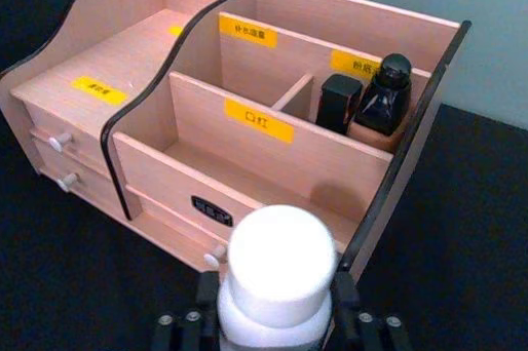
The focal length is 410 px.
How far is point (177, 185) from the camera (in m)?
0.243
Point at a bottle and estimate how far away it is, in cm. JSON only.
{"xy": [385, 101], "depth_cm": 22.3}
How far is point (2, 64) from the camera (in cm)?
48.0
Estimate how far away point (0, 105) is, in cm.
29.8
